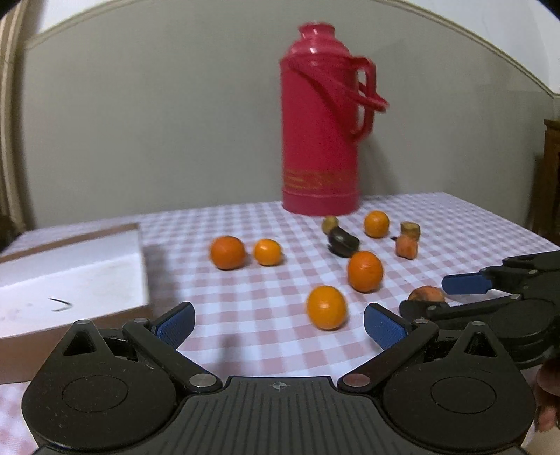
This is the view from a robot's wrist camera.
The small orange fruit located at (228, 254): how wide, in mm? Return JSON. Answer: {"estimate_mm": 40}
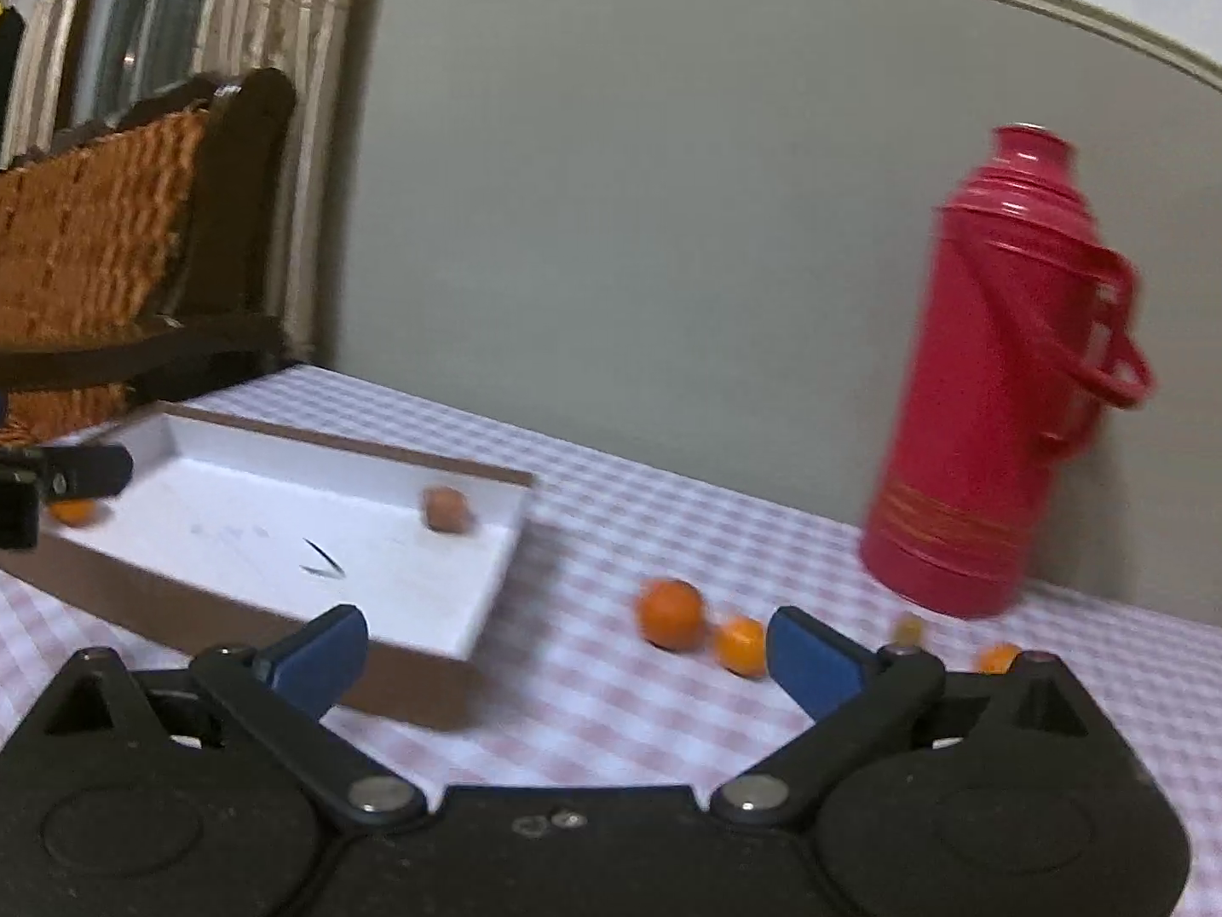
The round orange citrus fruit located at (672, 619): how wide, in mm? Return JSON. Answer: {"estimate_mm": 37}
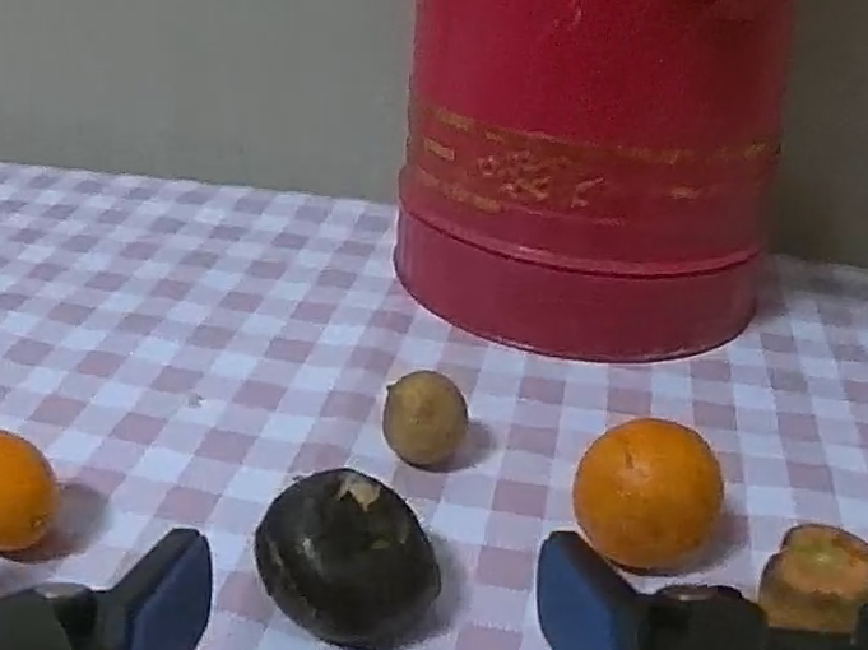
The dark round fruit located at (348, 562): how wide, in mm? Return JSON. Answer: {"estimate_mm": 44}
